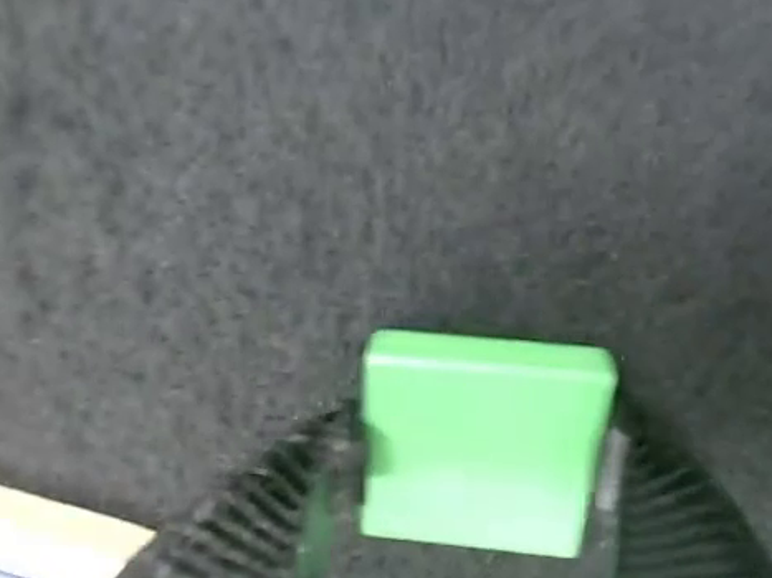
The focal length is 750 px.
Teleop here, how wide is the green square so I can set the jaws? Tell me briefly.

A gripper closing on the green square needs an opening of about 3.6 cm.

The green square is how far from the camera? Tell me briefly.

Measured from the camera, the green square is 11.3 cm away.

